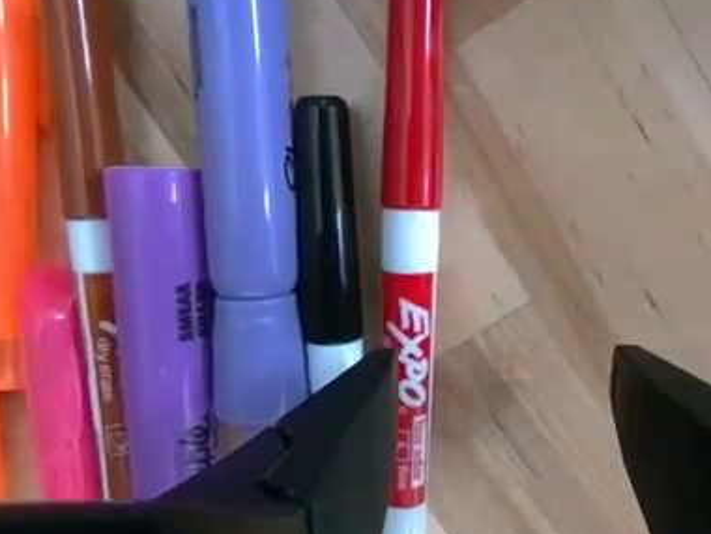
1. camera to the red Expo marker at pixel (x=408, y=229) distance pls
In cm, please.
roughly 11.4 centimetres
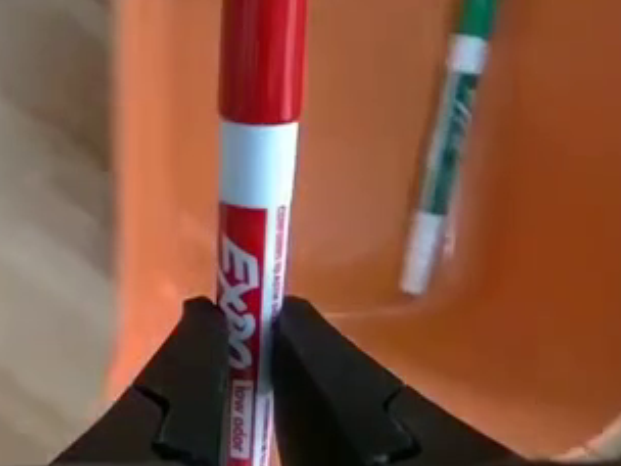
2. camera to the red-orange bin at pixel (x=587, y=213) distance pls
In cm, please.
roughly 21.1 centimetres
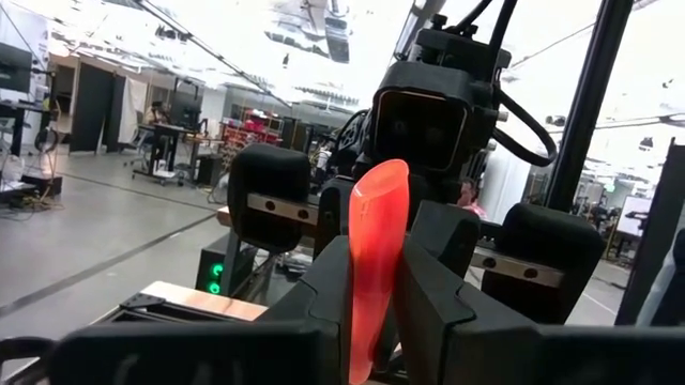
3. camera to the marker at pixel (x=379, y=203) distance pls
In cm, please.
roughly 8.0 centimetres
